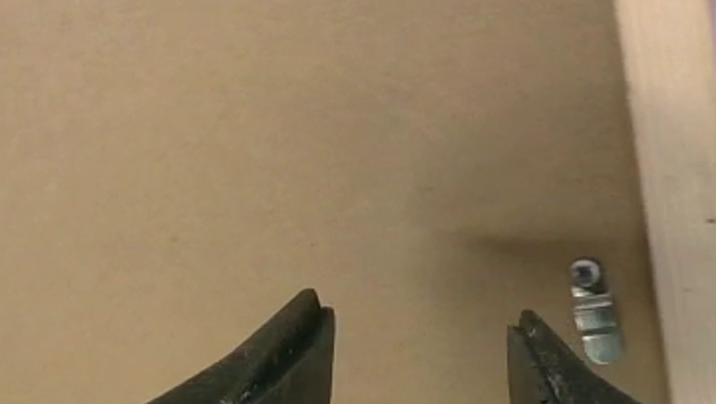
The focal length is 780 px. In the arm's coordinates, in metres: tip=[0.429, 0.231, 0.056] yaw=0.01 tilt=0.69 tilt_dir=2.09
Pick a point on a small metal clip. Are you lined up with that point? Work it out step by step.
Small metal clip: at (593, 303)
Spot straight below the gripper: (483, 266)
Error right in the image ≈ 0.026 m
Error up in the image ≈ -0.006 m
Image right, in the arm's axes = (cos(yaw), sin(yaw)) = (cos(0.01), sin(0.01)) = (1.000, 0.010)
Image up, in the arm's axes = (-sin(yaw), cos(yaw)) = (-0.010, 1.000)
Move = error right · image right + error up · image up = 0.026 · (1.000, 0.010) + (-0.006) · (-0.010, 1.000) = (0.026, -0.006) m
Target = tip + move = (0.429, 0.231) + (0.026, -0.006) = (0.455, 0.225) m
Distance to move = √(0.026² + (-0.006)²) = 0.027 m
Lined up (within 0.02 m)? 0.027 ≥ 0.02, so no
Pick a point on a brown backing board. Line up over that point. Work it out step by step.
Brown backing board: at (315, 58)
Spot straight below the gripper: (483, 266)
Error right in the image ≈ -0.041 m
Error up in the image ≈ 0.047 m
Image right, in the arm's axes = (cos(yaw), sin(yaw)) = (cos(0.01), sin(0.01)) = (1.000, 0.010)
Image up, in the arm's axes = (-sin(yaw), cos(yaw)) = (-0.010, 1.000)
Move = error right · image right + error up · image up = -0.041 · (1.000, 0.010) + 0.047 · (-0.010, 1.000) = (-0.041, 0.047) m
Target = tip + move = (0.429, 0.231) + (-0.041, 0.047) = (0.388, 0.278) m
Distance to move = √((-0.041)² + 0.047²) = 0.062 m
Already lined up (within 0.02 m)? 0.062 ≥ 0.02, so no
